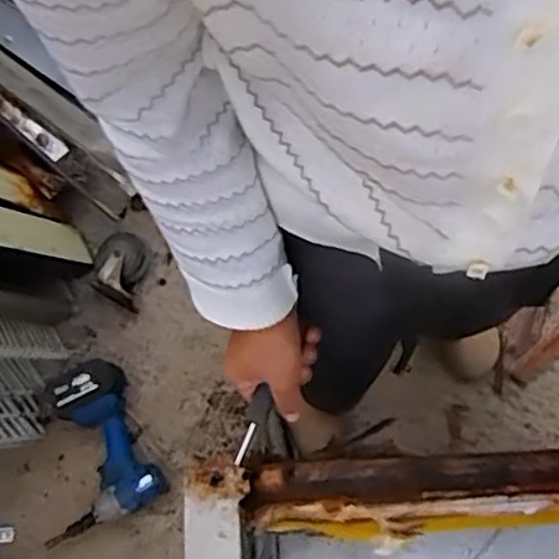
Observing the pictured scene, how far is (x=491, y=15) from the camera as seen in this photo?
8.55 inches

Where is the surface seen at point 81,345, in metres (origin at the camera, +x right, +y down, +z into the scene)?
(-0.356, 0.120, 1.334)

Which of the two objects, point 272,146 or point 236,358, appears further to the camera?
point 236,358

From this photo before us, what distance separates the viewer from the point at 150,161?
442 mm

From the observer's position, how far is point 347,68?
0.24 m

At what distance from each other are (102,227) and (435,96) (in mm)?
1210

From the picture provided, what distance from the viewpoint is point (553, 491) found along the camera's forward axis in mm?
606

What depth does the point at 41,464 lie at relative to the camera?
1273mm

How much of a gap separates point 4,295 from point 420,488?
822 millimetres

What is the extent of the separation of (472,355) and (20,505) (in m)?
0.83

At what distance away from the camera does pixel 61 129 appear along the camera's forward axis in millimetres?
1379

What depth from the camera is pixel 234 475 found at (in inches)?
23.56

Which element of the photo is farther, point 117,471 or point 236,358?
point 117,471

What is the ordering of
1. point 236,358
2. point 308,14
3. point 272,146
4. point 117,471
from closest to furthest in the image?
point 308,14, point 272,146, point 236,358, point 117,471

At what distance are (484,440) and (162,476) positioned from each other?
0.56 meters

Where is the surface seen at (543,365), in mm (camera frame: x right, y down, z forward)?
(478, 155, 1296)

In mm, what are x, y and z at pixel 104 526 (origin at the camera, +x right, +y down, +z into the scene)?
(-290, 412, 1224)

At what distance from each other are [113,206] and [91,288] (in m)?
0.16

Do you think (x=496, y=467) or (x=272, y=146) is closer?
(x=272, y=146)

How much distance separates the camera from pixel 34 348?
123.1 cm

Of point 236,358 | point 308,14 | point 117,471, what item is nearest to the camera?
point 308,14

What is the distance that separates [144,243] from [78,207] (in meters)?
0.13

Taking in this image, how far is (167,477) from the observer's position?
1.26 metres
